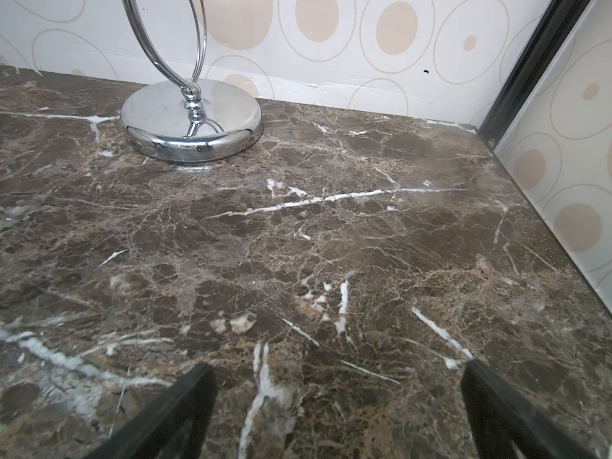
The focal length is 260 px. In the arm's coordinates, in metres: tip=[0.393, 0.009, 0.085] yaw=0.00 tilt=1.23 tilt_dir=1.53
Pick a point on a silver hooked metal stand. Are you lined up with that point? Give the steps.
Silver hooked metal stand: at (190, 119)
Going straight down, the gripper lands at: (323, 417)
Offset right in the image ~ -0.160 m
Offset up in the image ~ 0.239 m
Image right, in the arm's axes = (cos(yaw), sin(yaw)) = (cos(0.00), sin(0.00)) = (1.000, 0.000)
Image up, in the arm's axes = (-sin(yaw), cos(yaw)) = (0.000, 1.000)
Move = offset right * image right + offset up * image up = -0.160 * (1.000, 0.000) + 0.239 * (0.000, 1.000) = (-0.160, 0.239) m
Goal = tip + move = (0.393, 0.009) + (-0.160, 0.239) = (0.233, 0.248) m
Length of the move = sqrt((-0.160)**2 + 0.239**2) = 0.288 m
Lined up (within 0.02 m)? 0.288 >= 0.02, so no
